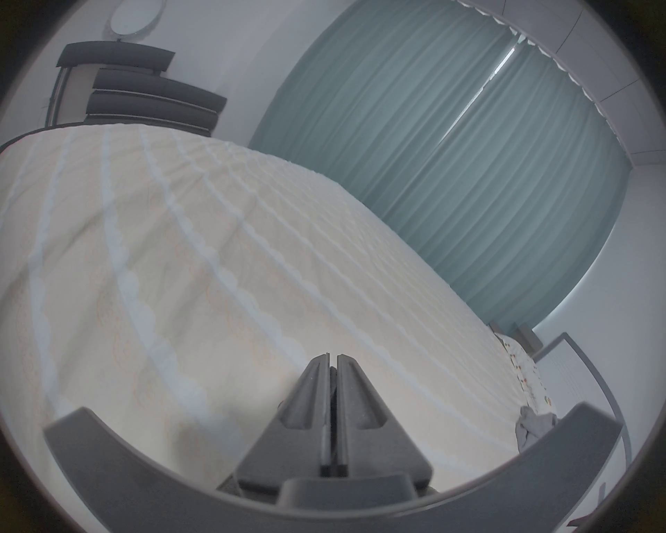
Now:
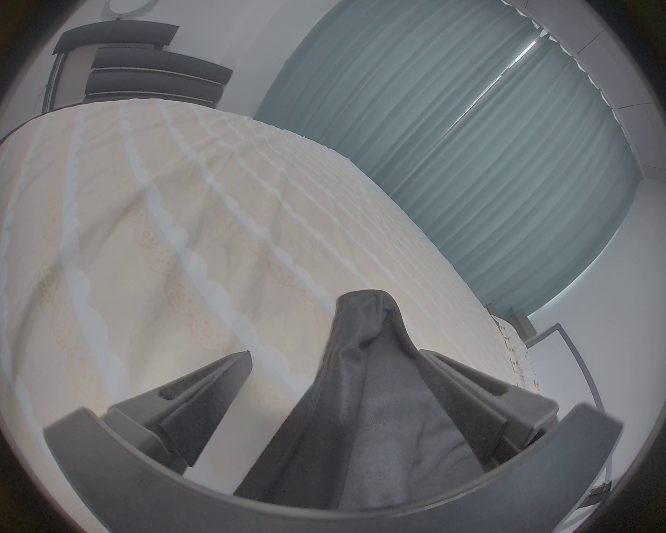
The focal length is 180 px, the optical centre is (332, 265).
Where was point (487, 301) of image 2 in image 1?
[489, 318]
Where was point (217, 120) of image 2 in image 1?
[196, 145]
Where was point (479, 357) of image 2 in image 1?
[481, 382]
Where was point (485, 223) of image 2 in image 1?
[480, 238]
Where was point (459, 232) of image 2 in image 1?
[455, 249]
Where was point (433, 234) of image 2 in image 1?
[428, 253]
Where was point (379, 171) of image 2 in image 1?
[370, 193]
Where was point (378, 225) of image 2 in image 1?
[360, 245]
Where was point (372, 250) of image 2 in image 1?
[347, 271]
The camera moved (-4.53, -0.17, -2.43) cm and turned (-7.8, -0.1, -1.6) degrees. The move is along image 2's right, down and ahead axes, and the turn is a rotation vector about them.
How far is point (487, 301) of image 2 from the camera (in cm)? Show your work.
Same point in image 1: (489, 318)
Lens distortion: too large to triangulate
Estimated depth: about 121.9 cm
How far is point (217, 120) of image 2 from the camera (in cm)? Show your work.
Same point in image 1: (196, 145)
Lens distortion: too large to triangulate
Estimated depth: about 27.1 cm
